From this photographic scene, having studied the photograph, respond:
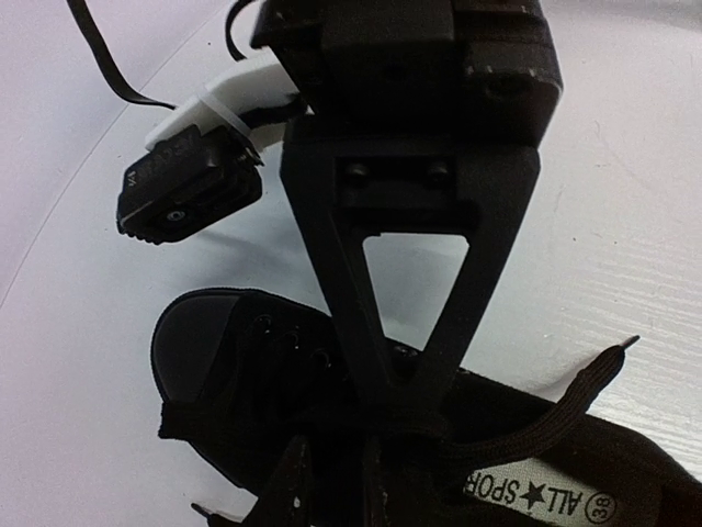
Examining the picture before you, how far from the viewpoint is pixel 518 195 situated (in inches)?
3.10

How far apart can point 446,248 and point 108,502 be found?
0.267m

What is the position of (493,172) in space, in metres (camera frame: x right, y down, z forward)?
(0.035, -0.019, 0.080)

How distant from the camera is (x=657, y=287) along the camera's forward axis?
0.448 ft

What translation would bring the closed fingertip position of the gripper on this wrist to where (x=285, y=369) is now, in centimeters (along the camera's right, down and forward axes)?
(-2.1, -1.0, 4.0)

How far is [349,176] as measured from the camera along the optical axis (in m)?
0.092

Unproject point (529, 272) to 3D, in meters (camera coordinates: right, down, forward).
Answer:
(0.091, 0.008, 0.166)

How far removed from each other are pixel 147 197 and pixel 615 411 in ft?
0.669

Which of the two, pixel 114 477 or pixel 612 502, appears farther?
pixel 114 477

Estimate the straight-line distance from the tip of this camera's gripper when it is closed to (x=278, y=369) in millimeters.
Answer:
48

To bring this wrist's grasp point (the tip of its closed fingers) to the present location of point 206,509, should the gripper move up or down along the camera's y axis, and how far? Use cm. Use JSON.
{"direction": "down", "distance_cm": 8.3}

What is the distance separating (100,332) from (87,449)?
92 millimetres

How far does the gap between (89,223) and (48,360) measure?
148 millimetres

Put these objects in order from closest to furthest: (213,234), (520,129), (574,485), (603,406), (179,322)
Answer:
(520,129) → (574,485) → (603,406) → (179,322) → (213,234)

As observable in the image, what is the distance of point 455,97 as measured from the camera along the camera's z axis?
0.073 m

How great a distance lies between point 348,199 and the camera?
0.312 ft

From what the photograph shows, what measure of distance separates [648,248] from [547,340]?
76 mm

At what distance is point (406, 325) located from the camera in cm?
17.5

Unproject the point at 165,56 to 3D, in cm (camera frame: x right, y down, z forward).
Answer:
(-30.0, -34.0, 52.5)

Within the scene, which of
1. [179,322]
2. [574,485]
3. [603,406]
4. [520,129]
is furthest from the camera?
[179,322]

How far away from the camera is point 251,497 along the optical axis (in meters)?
0.156

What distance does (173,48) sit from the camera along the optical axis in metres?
0.534

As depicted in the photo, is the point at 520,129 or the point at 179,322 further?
the point at 179,322

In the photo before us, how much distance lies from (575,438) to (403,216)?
3.81 inches

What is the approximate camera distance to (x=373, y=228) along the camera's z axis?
106 mm

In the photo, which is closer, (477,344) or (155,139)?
(155,139)

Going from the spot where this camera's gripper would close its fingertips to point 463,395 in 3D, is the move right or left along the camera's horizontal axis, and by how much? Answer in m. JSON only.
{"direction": "right", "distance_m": 0.038}
